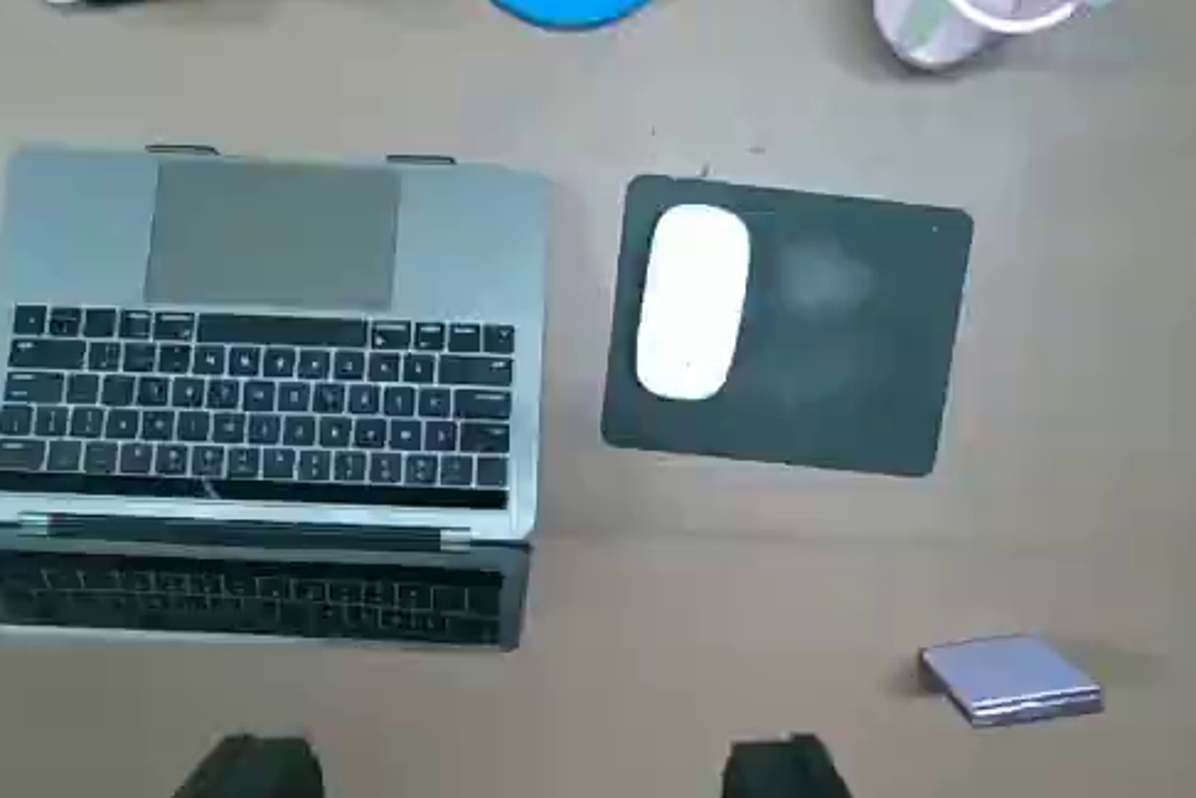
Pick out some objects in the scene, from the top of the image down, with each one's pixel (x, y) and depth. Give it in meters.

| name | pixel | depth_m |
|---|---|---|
| white computer mouse | [700, 254] | 0.545 |
| black mouse pad | [845, 346] | 0.578 |

